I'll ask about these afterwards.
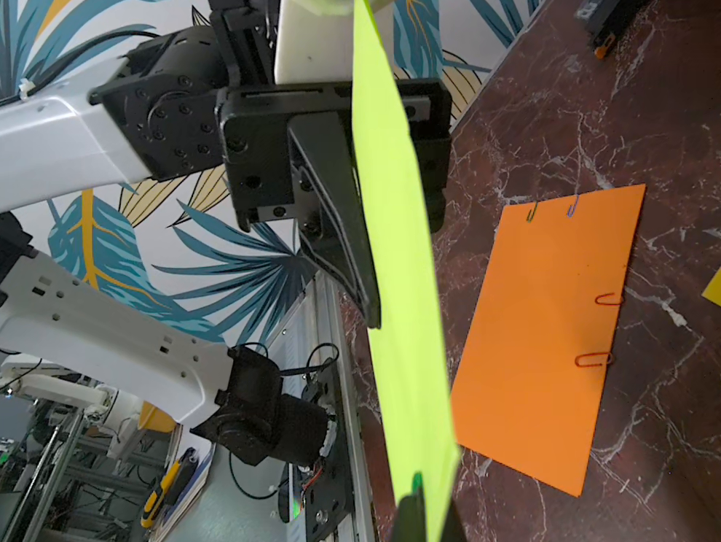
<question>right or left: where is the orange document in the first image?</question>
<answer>Right.</answer>
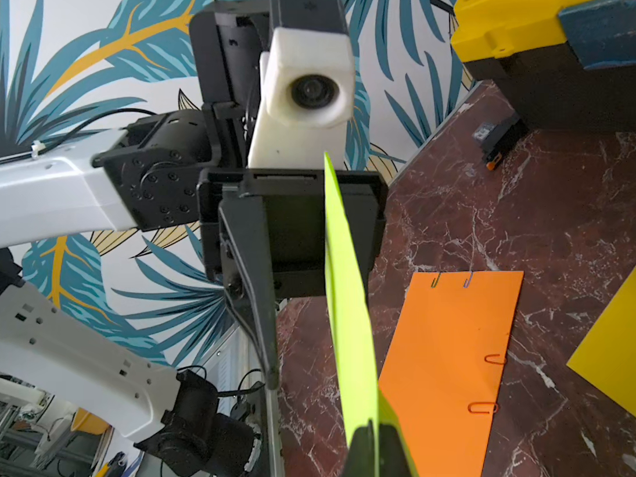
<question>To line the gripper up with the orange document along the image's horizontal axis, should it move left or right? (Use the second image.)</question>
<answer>Right.</answer>
